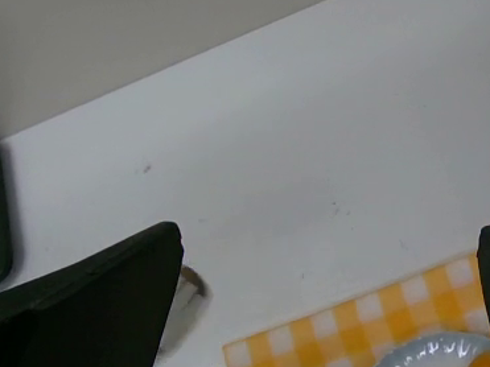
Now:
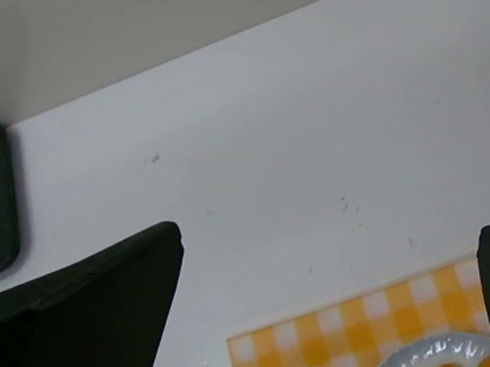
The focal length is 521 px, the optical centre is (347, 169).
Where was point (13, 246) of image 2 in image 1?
[6, 259]
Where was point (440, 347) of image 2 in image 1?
[433, 347]
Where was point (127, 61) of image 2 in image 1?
[117, 72]
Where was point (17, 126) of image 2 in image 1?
[8, 139]
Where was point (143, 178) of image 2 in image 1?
[135, 189]
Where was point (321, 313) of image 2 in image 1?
[315, 317]
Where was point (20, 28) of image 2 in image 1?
[9, 42]
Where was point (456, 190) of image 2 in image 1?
[445, 192]
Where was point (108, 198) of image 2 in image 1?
[101, 209]
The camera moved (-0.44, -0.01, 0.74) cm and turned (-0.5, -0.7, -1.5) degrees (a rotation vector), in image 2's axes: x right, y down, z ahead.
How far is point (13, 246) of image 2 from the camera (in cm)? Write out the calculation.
In image 1: (6, 259)
Lens distortion: too large to triangulate
Estimated depth ≈ 67.2 cm
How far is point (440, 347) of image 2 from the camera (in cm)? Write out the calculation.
In image 1: (433, 347)
Lens distortion: small
With the camera's turn undone = (433, 347) rotated by (0.5, 0.7, 1.5) degrees = (435, 345)
Disparity in x = 435 − 440 = -5 px, too small to triangulate
Estimated depth ≈ 47.5 cm
